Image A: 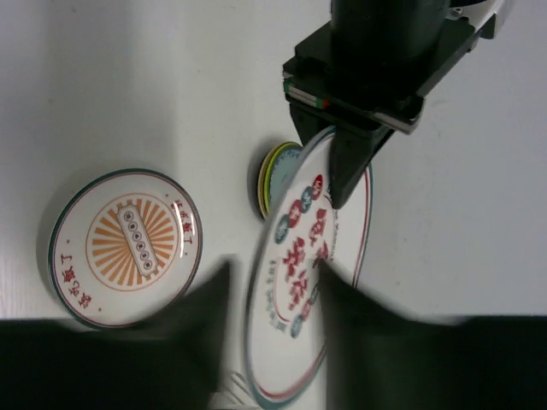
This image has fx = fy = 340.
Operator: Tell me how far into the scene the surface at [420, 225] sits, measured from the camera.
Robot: Maybe 71.2 cm.
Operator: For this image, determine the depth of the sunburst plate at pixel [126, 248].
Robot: 37.1 cm.
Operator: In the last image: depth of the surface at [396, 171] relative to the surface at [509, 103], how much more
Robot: It's 12.4 cm deeper.
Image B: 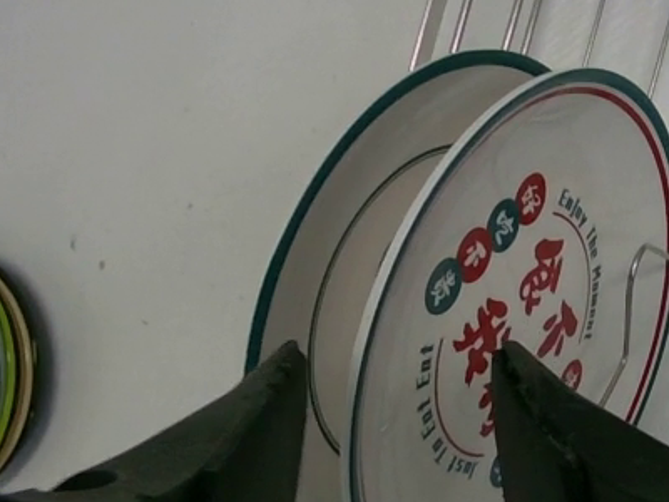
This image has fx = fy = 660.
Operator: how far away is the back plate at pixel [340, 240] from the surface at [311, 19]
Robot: 22.7 cm
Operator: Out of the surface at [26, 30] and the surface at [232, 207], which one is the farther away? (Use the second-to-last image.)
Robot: The surface at [232, 207] is further.
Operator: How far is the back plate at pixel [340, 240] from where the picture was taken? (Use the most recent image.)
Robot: I'd say 16.7 cm.
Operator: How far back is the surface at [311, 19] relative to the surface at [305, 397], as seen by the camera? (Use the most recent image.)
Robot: Depth difference is 21.7 cm.
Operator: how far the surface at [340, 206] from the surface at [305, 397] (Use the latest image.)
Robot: About 4.8 cm.
